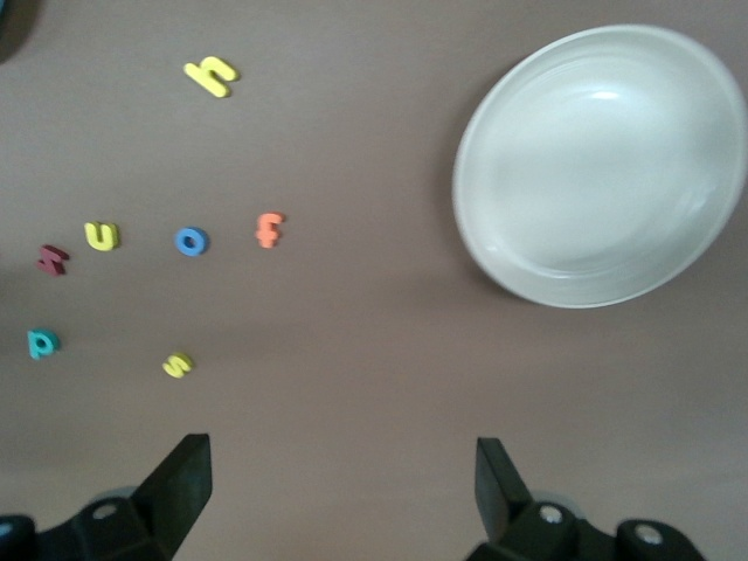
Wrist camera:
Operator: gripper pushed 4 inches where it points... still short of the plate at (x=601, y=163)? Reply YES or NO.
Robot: YES
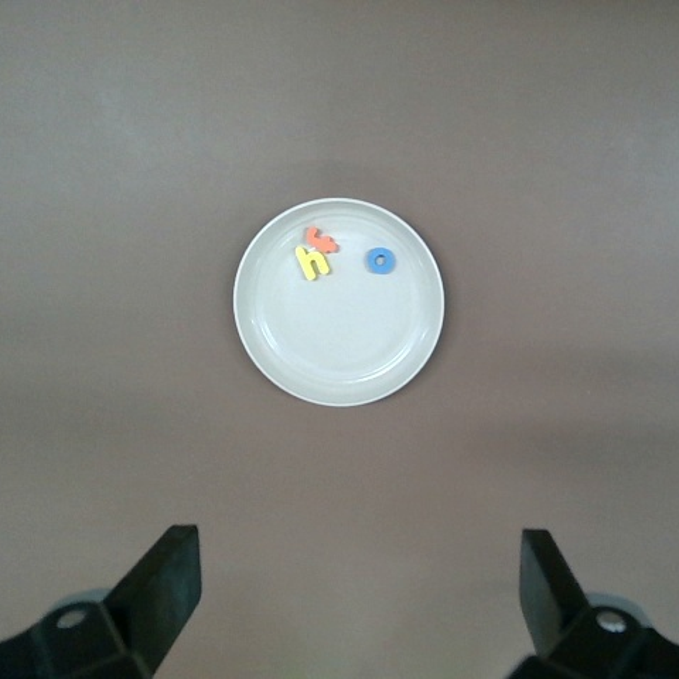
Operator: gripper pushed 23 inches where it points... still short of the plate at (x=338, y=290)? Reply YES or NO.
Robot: NO
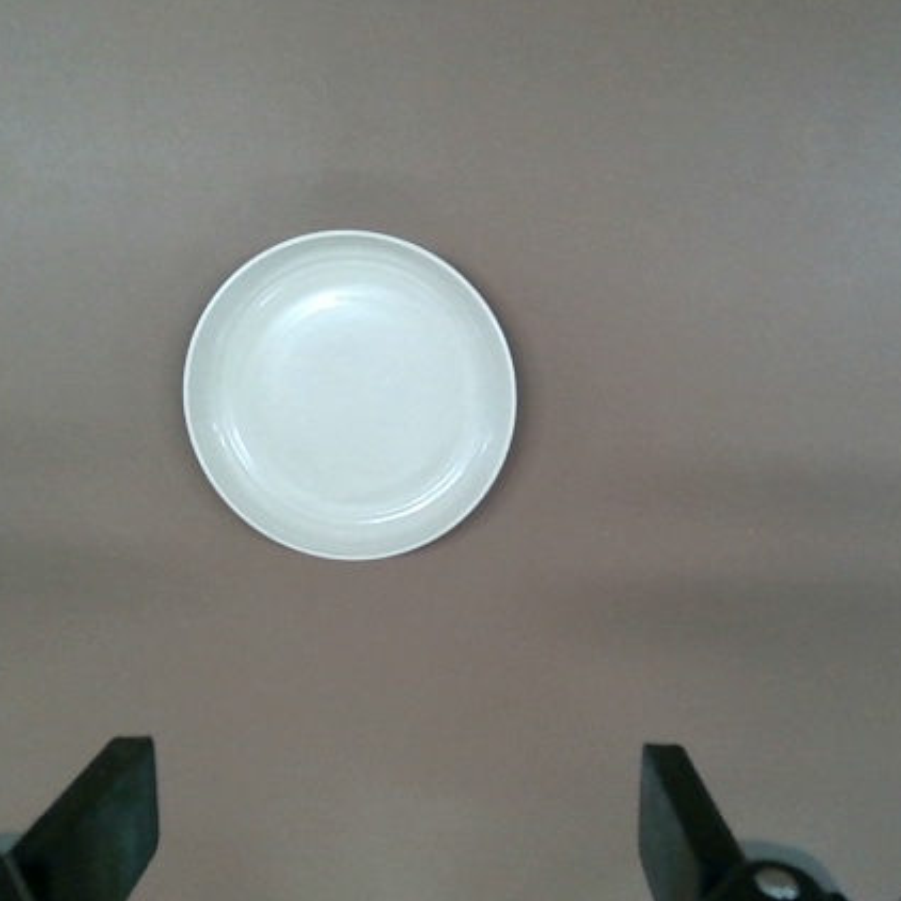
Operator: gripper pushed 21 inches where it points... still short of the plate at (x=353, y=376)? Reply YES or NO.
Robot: NO
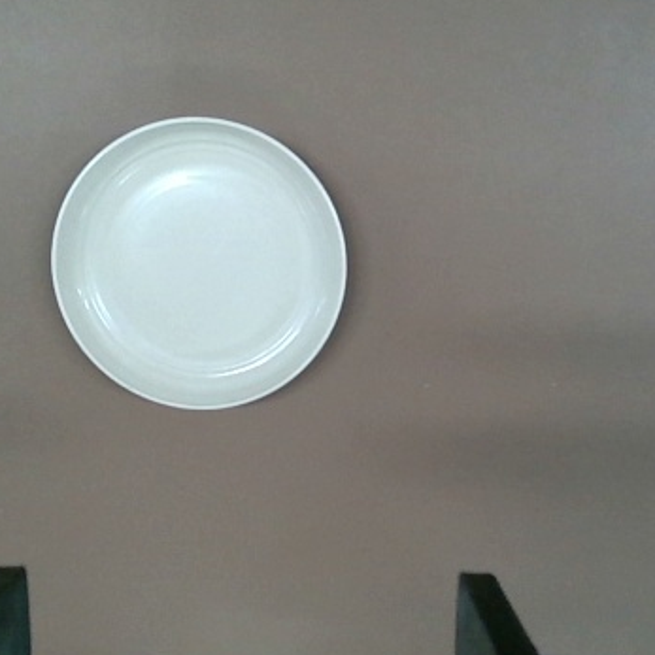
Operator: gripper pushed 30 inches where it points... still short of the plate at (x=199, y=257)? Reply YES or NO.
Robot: NO
